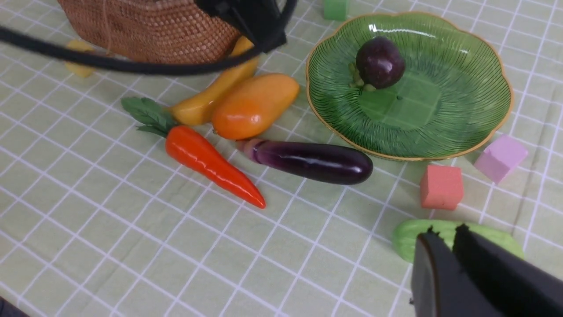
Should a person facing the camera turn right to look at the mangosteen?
no
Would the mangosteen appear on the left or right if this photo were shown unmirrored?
right
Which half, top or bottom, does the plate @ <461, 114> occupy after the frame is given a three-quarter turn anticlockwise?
bottom
